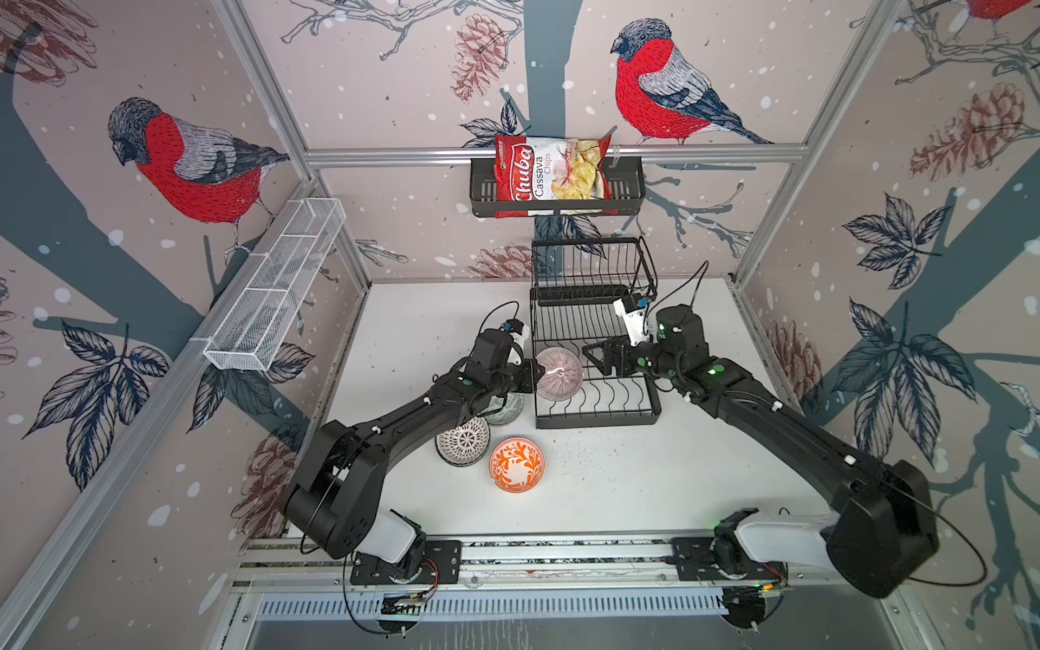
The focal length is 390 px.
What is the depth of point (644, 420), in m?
0.911
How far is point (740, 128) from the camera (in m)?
0.929
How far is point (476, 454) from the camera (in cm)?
83.1
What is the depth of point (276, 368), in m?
0.874
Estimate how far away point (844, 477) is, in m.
0.433
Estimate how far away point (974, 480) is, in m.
0.611
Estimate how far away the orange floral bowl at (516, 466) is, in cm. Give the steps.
Physical size ≈ 12.2 cm
Edges: (495, 445), (537, 487)
Size in pixels = √((537 − 495)² + (487 − 445)²) = 59 px
Distance = focal length × physical size ÷ size in pixels = 390 × 12.2 ÷ 59 = 80.6 cm
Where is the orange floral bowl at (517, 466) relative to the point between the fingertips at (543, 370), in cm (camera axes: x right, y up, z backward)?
-5.8, -20.9, 0.9
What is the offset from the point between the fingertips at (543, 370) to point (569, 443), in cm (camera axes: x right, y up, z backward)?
6.0, -17.1, -2.9
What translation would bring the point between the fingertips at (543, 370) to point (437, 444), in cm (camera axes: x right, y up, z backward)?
-22.1, -14.6, 5.4
